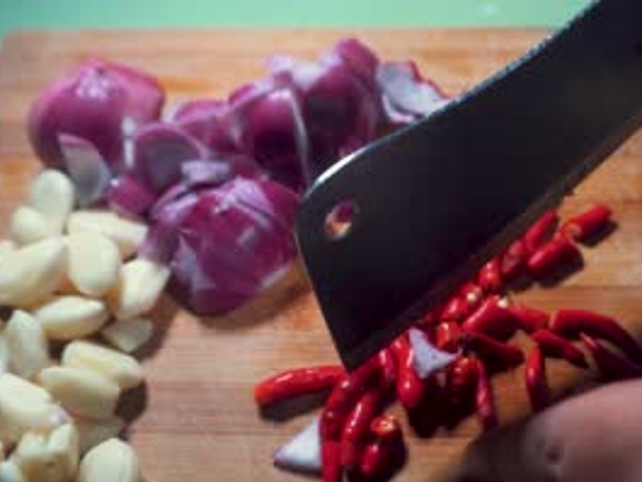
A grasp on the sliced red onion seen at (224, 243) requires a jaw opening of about 4.5 cm.
